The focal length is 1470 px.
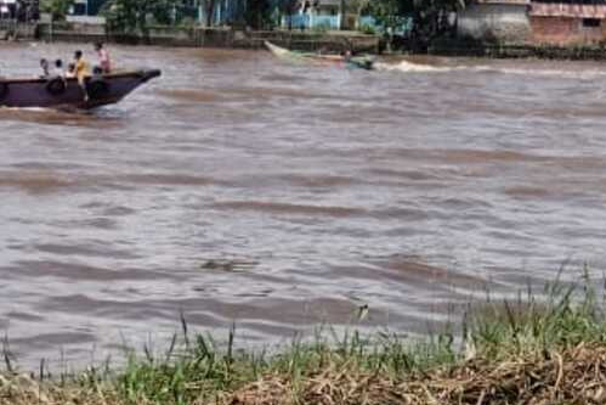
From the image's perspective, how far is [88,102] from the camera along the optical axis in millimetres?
27519

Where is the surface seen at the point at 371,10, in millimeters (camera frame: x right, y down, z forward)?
(2653, -7495, 57245)

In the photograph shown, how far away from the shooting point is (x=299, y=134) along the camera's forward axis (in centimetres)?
2750

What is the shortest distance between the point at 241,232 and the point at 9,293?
14.1ft

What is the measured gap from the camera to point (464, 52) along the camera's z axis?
5588 centimetres

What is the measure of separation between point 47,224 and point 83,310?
189 inches

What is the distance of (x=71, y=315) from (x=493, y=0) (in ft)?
166

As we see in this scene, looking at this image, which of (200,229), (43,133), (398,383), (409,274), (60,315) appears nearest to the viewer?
(398,383)

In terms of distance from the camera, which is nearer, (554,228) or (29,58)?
(554,228)

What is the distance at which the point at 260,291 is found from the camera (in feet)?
38.3

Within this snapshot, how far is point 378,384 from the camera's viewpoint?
5360 mm

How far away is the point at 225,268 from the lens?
1278 centimetres

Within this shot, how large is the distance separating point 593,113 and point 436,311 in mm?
23952

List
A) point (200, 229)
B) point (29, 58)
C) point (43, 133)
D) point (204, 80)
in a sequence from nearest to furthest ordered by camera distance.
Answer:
1. point (200, 229)
2. point (43, 133)
3. point (204, 80)
4. point (29, 58)

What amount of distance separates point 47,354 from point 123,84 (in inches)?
747

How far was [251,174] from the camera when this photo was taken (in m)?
20.9

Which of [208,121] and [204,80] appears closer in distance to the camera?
[208,121]

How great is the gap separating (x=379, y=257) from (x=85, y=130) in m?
13.1

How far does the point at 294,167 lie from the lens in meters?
22.0

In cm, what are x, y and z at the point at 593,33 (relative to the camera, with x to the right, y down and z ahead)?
(1169, -681, 5923)

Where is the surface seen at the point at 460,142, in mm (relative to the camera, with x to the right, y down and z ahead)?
(2849, -1076, 26518)

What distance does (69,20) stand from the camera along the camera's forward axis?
60006 mm
